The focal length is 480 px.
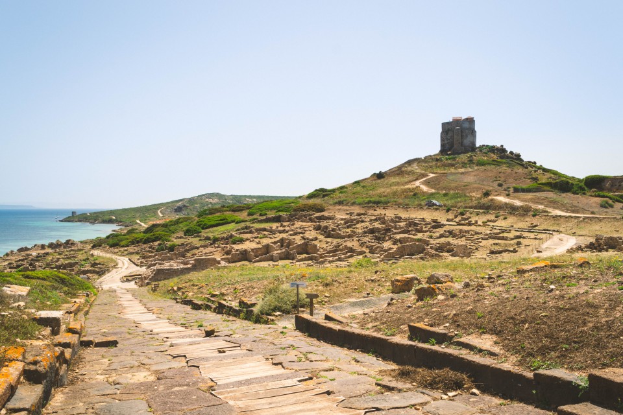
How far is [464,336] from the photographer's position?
7867 millimetres

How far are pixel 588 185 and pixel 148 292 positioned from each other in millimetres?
61347

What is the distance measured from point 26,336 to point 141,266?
40087mm

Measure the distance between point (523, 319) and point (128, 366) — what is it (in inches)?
250

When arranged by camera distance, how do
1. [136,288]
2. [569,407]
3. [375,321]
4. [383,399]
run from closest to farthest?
[569,407] < [383,399] < [375,321] < [136,288]

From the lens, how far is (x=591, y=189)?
6300 cm

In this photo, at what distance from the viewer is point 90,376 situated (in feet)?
23.5

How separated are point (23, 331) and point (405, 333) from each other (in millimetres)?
6381

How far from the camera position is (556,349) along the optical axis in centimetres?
648

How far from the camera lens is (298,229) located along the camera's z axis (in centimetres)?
4881

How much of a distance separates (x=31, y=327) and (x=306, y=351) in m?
4.61

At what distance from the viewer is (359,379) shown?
6758 millimetres

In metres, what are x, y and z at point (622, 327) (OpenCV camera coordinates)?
(4.08, 1.57, 6.34)

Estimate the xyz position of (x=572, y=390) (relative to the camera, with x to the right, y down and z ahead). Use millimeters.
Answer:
(2885, 2025, 5324)

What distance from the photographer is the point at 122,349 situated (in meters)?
9.47

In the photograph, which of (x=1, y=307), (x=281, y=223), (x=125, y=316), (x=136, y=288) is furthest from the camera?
(x=281, y=223)

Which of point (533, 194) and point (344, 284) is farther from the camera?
point (533, 194)

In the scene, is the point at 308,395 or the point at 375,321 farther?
the point at 375,321

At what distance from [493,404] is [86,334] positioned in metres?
8.92

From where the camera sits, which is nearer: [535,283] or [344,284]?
[535,283]

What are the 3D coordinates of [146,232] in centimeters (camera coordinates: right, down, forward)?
(-2468, 375, 7231)

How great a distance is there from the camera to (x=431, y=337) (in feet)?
26.6

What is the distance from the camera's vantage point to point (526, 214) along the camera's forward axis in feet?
149
